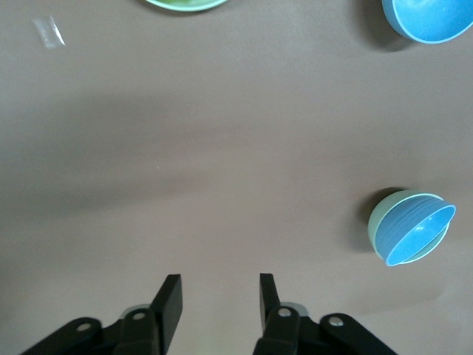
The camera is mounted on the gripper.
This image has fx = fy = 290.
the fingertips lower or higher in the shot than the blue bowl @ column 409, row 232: lower
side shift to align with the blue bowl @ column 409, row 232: 25.5 cm to the right
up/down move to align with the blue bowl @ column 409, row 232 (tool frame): 3.3 cm down
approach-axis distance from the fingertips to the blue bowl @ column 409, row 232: 24.1 cm
